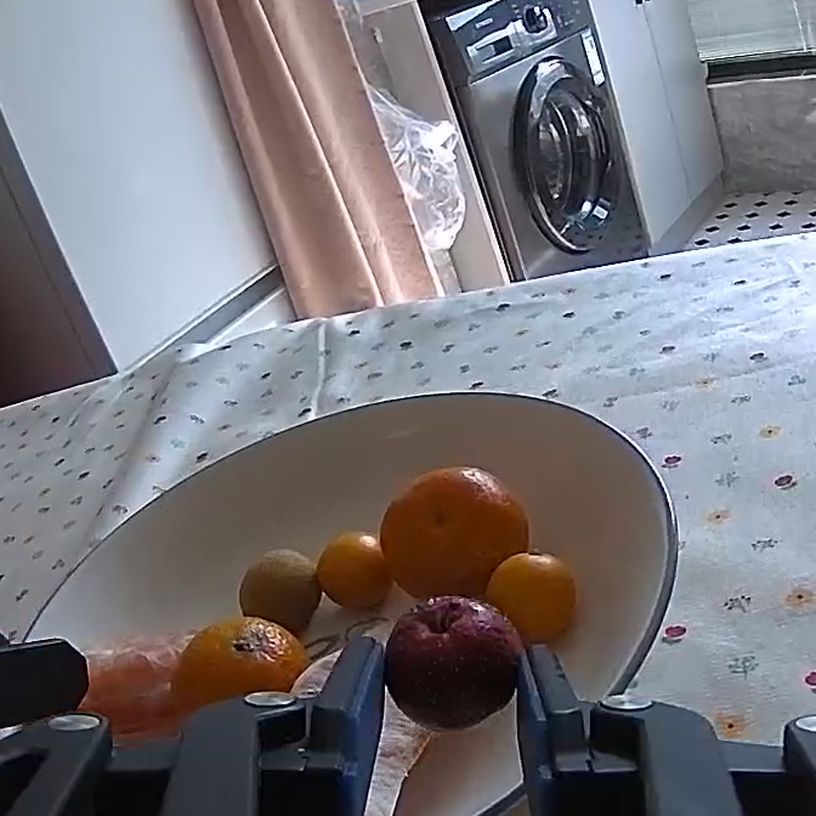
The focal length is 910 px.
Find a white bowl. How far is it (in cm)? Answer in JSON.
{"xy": [170, 571], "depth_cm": 30.6}
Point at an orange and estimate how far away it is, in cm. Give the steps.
Location: (453, 526)
Edges: (401, 585), (500, 481)
Apparent size = √((500 − 401)² + (585 − 481)²) = 144 px
Real size ≈ 4.2 cm
Depth = focal length × real size ÷ apparent size = 910 × 4.2 ÷ 144 = 26.5 cm
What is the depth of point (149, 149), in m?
1.095
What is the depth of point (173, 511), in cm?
31.8
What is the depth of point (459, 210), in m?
1.577
